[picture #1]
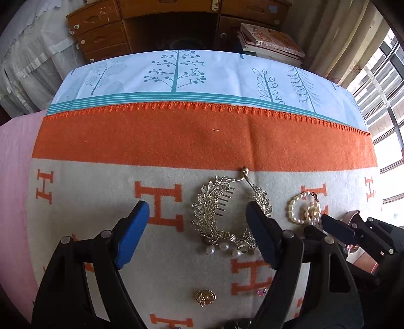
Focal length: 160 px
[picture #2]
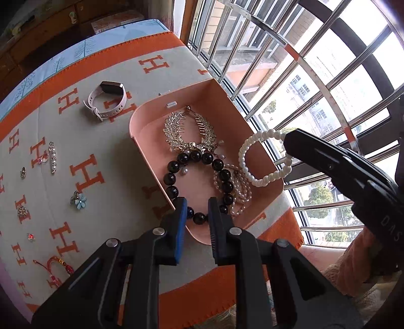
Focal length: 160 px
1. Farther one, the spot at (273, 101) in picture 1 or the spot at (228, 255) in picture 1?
the spot at (273, 101) in picture 1
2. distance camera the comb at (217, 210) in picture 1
134 millimeters
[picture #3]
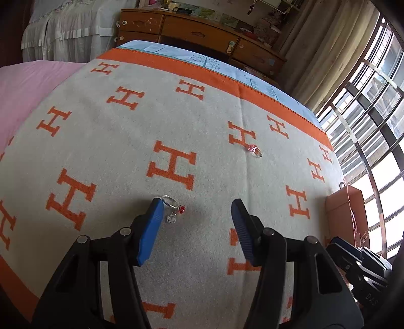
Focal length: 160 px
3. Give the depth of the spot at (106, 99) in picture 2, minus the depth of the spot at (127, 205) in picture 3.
88 millimeters
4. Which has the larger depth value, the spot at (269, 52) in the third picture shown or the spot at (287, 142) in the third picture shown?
the spot at (269, 52) in the third picture shown
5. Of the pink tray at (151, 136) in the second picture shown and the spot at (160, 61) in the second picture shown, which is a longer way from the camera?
the spot at (160, 61) in the second picture shown
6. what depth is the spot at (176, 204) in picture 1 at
135 millimeters
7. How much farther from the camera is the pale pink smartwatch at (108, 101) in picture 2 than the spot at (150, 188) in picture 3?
73 millimeters
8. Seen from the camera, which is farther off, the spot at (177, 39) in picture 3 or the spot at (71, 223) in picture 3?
the spot at (177, 39) in picture 3
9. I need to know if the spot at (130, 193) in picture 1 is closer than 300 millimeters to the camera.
yes
